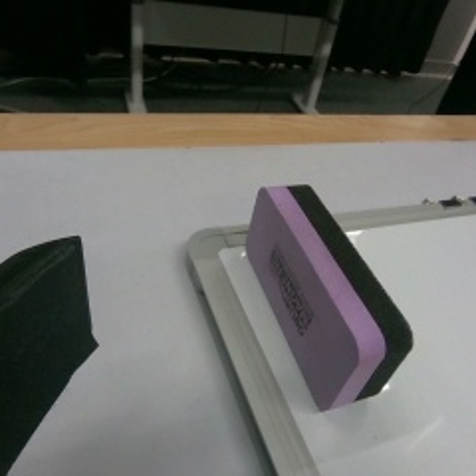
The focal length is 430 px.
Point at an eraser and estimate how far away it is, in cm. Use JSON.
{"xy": [344, 326], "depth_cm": 16.8}
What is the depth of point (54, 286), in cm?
7.6
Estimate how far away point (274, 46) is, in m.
1.832
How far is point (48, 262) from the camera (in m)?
0.076
